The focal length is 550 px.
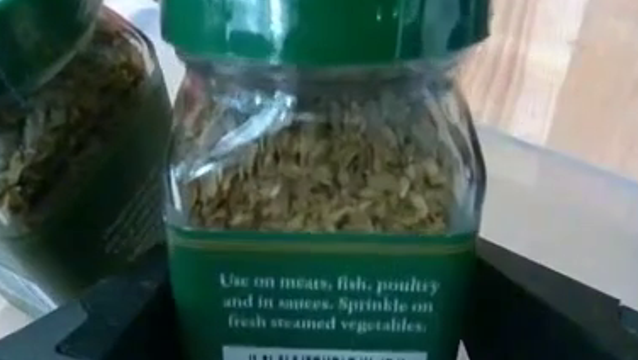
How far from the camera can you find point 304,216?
0.069m

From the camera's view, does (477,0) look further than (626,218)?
No

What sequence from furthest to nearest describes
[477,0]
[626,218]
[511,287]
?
[626,218]
[511,287]
[477,0]

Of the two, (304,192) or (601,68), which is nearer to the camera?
(304,192)

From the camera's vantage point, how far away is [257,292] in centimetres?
7.3

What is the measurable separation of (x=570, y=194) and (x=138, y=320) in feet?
0.503

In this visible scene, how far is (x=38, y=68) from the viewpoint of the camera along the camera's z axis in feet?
0.235

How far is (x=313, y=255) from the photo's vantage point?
0.231 feet

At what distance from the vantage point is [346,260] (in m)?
0.071

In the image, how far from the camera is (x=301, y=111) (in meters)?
0.066

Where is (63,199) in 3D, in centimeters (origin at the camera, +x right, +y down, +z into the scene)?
(-4.2, 0.3, 8.7)

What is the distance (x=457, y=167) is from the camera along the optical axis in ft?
0.234

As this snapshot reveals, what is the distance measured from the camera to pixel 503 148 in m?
0.192

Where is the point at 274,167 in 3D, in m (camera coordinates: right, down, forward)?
(-0.006, -0.002, 0.067)

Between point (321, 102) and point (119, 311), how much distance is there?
0.121 ft

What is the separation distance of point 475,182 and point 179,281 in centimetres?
4.2

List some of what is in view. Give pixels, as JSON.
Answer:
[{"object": "upright green-lidded glass spice jar", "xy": [319, 191]}]

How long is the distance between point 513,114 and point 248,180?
15.5 centimetres
